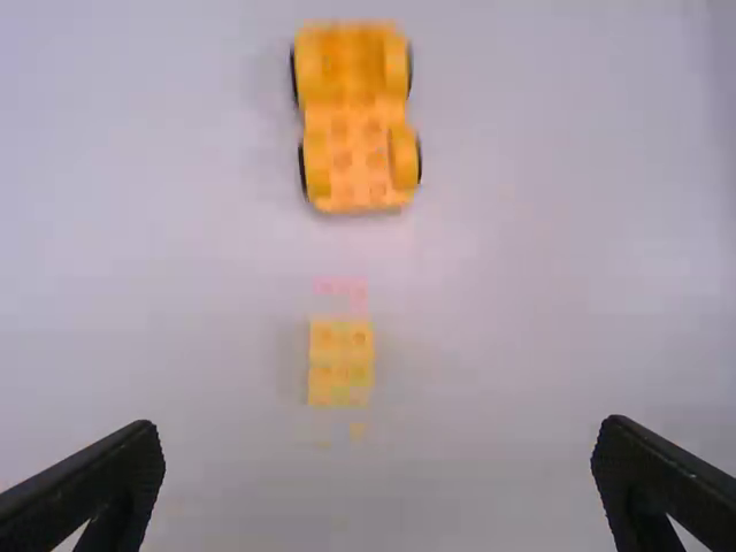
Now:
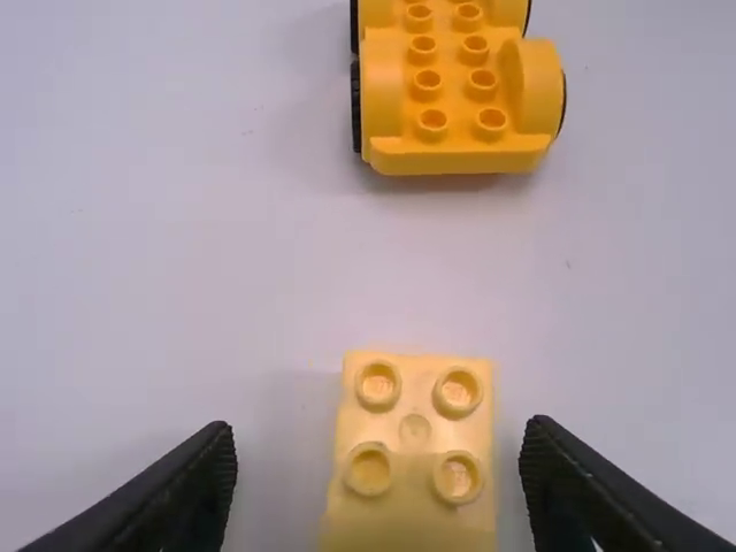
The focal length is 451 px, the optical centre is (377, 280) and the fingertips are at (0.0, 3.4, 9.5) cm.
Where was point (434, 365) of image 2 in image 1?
[349, 331]
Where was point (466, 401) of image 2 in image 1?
[361, 344]
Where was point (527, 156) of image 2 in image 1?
[399, 205]
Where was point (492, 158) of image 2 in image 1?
[380, 203]
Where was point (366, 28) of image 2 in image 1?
[304, 104]
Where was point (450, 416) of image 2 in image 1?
[355, 350]
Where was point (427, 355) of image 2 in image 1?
[346, 325]
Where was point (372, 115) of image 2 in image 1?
[312, 186]
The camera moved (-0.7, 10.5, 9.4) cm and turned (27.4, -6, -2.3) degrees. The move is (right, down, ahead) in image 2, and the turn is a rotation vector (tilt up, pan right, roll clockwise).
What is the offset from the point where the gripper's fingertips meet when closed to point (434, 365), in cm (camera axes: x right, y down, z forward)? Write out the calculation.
Match in image 1: (349, 331)
Lens distortion: small
Corrected for the turn = (349, 331) rotated by (-27.4, 6, 2.3) degrees = (389, 582)
Disparity in y = 582 − 365 = 217 px
Pixels from centre = 582 − 280 = 302 px
Depth = (focal length × move down − pixels from centre × move ahead) ÷ disparity = (451 × 10.5 − 302 × 9.4) ÷ 217 = (4735.5 − 2838.8) ÷ 217 = 1896.7 ÷ 217 = 8.7 cm
Right of the camera = (x − centre x) × depth ÷ focal length = (434 − 377) × 8.7 ÷ 451 = 1.1 cm
Down from the camera = (y − centre y) × depth ÷ focal length = (365 − 280) × 8.7 ÷ 451 = 1.6 cm
Offset = (right, down, depth) − fingertips = (1.1, 1.6, 8.7) − (0.0, 3.4, 9.5) = (1.1, -1.8, -0.8) cm
Between the fingers? no
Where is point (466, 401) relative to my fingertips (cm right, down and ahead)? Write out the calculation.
Match in image 1: (361, 344)
Lens distortion: small
Corrected for the turn = (361, 344) rotated by (-27.4, 6, 2.3) degrees = (403, 602)
Disparity in y = 602 − 401 = 201 px
Pixels from centre = 602 − 280 = 322 px
Depth = (focal length × move down − pixels from centre × move ahead) ÷ disparity = (451 × 10.5 − 322 × 9.4) ÷ 201 = (4735.5 − 3026.8) ÷ 201 = 1708.7 ÷ 201 = 8.5 cm
Right of the camera = (x − centre x) × depth ÷ focal length = (466 − 377) × 8.5 ÷ 451 = 1.7 cm
Down from the camera = (y − centre y) × depth ÷ focal length = (401 − 280) × 8.5 ÷ 451 = 2.3 cm
Offset = (right, down, depth) − fingertips = (1.7, 2.3, 8.5) − (0.0, 3.4, 9.5) = (1.7, -1.1, -1.0) cm
Between the fingers? maybe
